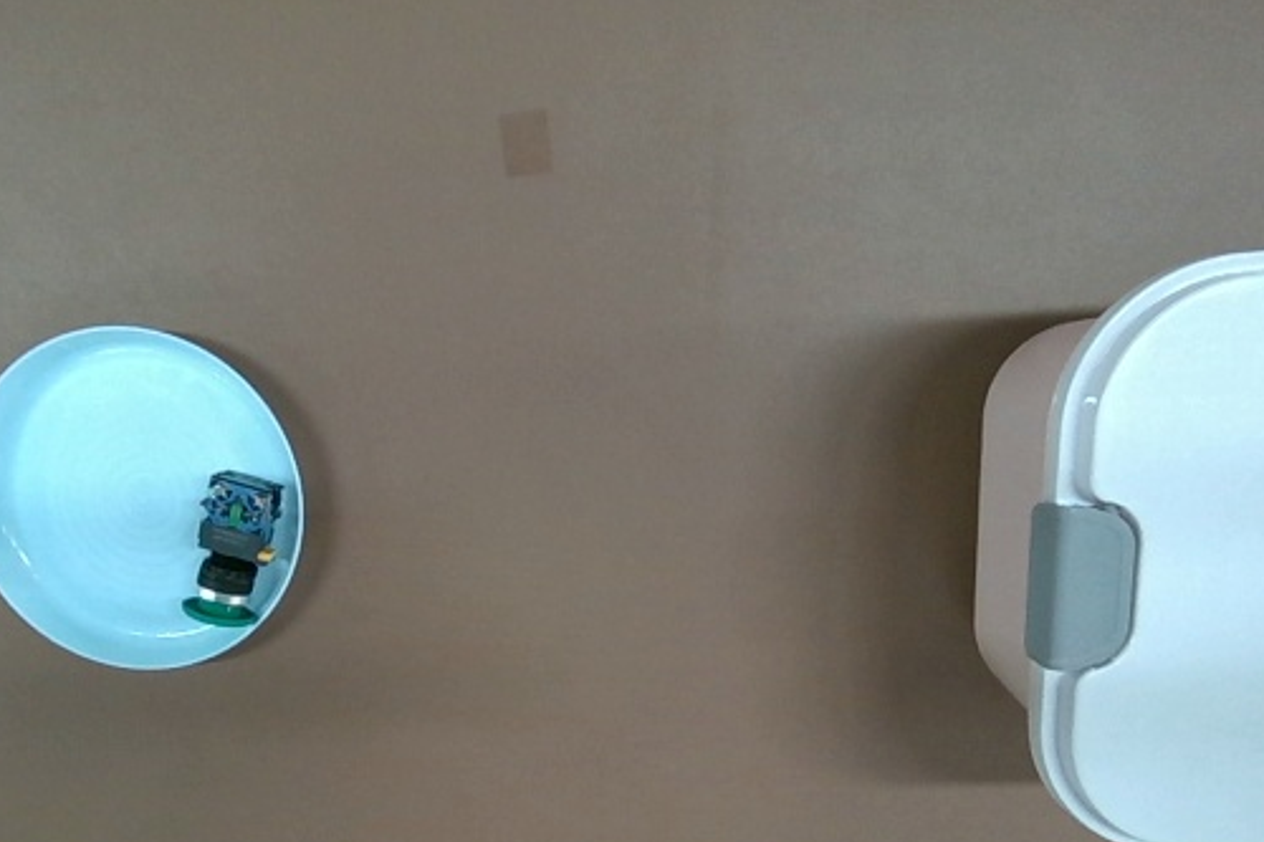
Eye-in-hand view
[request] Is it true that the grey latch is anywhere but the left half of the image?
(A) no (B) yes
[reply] (B) yes
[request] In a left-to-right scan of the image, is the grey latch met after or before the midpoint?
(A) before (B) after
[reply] (B) after
